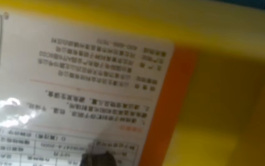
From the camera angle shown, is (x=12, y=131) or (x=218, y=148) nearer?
(x=12, y=131)

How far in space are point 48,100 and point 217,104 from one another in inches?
2.67

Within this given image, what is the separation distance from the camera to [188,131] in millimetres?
102

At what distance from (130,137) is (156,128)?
0.01m

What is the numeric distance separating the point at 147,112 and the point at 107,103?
16 millimetres

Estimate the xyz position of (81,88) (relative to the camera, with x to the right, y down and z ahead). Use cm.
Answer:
(-1.9, 0.2, 7.8)

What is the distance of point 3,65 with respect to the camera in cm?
6.8

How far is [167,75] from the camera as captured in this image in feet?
0.27

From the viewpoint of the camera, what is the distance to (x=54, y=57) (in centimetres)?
7.1

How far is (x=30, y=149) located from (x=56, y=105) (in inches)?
0.86

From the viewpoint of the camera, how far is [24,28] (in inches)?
2.54

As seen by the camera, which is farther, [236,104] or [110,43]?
[236,104]

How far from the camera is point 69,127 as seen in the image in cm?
8.4

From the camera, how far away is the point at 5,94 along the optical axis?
0.07 m

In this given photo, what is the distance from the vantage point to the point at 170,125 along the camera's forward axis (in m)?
0.09

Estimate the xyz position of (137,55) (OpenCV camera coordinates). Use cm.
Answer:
(0.1, -0.9, 7.7)

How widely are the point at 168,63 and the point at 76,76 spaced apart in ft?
0.11

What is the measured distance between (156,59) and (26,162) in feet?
0.21

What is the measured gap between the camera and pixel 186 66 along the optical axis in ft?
0.27

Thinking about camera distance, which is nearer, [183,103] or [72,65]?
[72,65]

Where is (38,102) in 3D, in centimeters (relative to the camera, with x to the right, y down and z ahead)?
(-3.6, 0.7, 7.7)
